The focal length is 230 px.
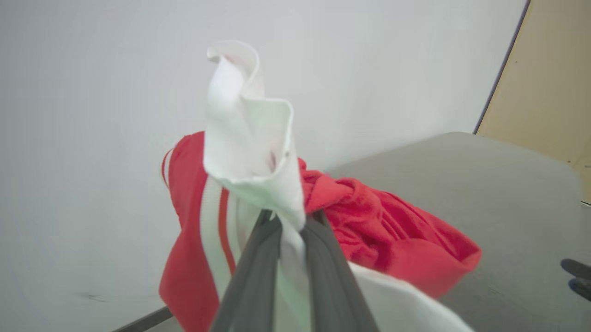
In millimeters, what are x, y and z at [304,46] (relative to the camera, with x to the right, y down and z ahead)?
(19, -242, 480)

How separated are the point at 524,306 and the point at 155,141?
2.041 ft

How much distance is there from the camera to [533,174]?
2.062 ft

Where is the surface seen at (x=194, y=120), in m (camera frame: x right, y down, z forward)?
(-0.181, -0.071, 0.403)

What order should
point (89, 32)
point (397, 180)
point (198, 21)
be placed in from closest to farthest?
point (89, 32)
point (198, 21)
point (397, 180)

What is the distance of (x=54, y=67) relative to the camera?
10.31 inches

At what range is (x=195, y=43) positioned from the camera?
35.2cm

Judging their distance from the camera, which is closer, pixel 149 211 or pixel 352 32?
pixel 149 211

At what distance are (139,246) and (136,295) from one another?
0.464 ft

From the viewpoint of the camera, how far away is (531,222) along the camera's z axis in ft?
1.39

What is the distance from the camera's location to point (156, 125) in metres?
0.37

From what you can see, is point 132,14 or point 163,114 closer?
point 132,14

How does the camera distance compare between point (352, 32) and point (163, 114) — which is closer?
point (163, 114)

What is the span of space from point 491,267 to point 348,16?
0.56m

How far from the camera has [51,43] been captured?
0.25 m

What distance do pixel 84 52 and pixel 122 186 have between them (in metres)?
0.21

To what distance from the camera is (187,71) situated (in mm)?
362

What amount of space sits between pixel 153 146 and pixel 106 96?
100 mm

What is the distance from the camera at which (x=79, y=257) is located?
37.2 cm

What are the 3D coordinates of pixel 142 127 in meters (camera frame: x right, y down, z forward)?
(-0.245, -0.052, 0.356)

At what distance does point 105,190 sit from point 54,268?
161 mm

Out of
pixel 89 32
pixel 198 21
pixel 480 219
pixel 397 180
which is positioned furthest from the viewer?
pixel 397 180

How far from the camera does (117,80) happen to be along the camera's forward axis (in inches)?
12.19
